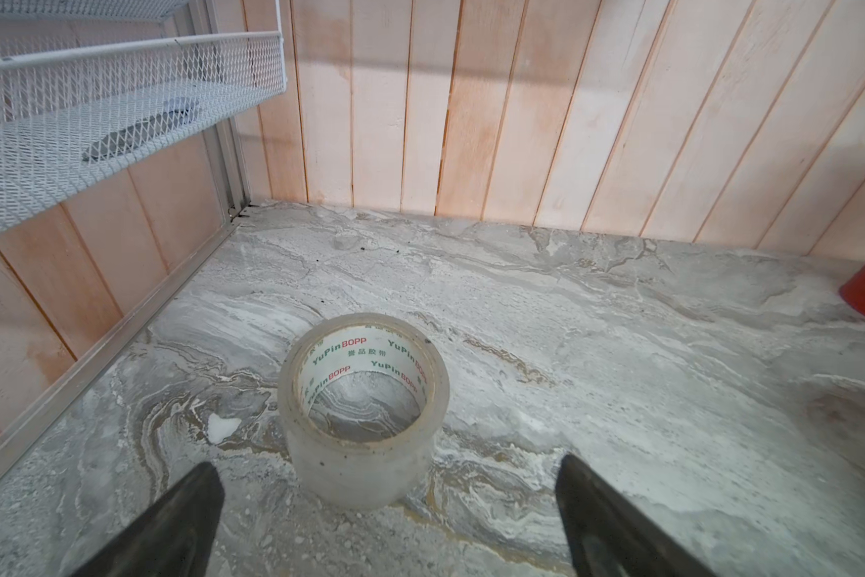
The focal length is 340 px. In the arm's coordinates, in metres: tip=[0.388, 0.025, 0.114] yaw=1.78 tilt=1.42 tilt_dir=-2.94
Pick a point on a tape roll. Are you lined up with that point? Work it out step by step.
Tape roll: pixel (361, 474)
Going straight down, the gripper lands: below the image
Offset right in the image ≈ -0.011 m
Offset up in the image ≈ 0.032 m
Image right, in the arm's axes = (cos(yaw), sin(yaw)) = (cos(1.78), sin(1.78)) = (-0.208, 0.978)
Image up, in the arm's axes = (-sin(yaw), cos(yaw)) = (-0.978, -0.208)
Move = offset right * image right + offset up * image up = -0.011 * (-0.208, 0.978) + 0.032 * (-0.978, -0.208) = (-0.029, -0.017) m
Target = tip + move = (0.388, 0.025) + (-0.029, -0.017) = (0.359, 0.008) m
Distance to move = sqrt((-0.029)^2 + (-0.017)^2) = 0.034 m
Lined up (within 0.02 m)? 0.034 >= 0.02, so no
